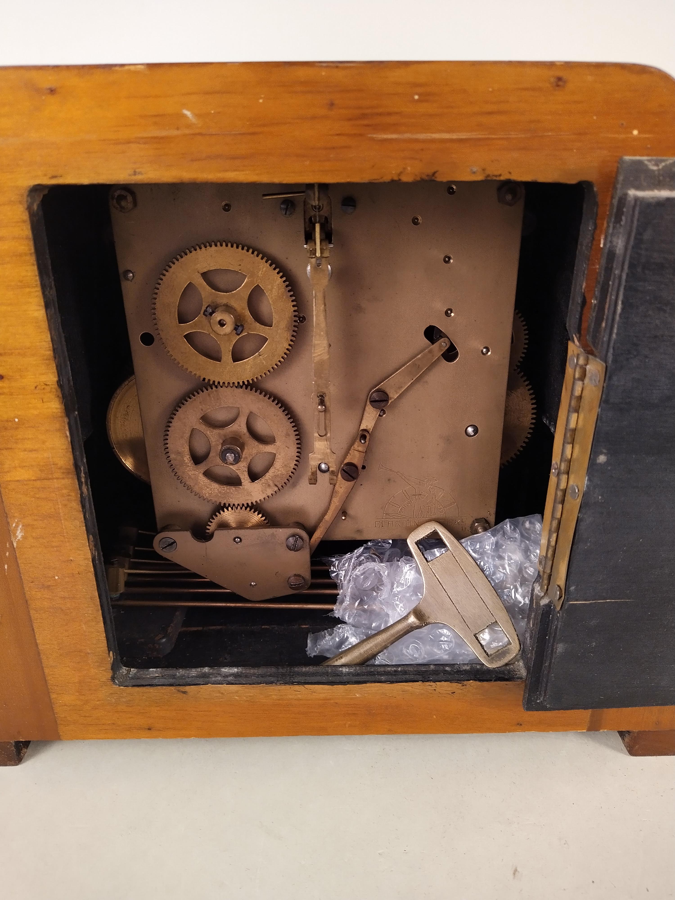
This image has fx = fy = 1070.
width of the brass winding key at (447, 605), in meters? Just the number. Answer: 0.049
Please compare the bubble wrap at (401, 590) and the brass door hinge at (568, 469) and say which is nearer to the camera. Answer: brass door hinge
Grasp planning: width of the small brass pinion gear at (224, 315), in meters? Just the number. Answer: 0.046
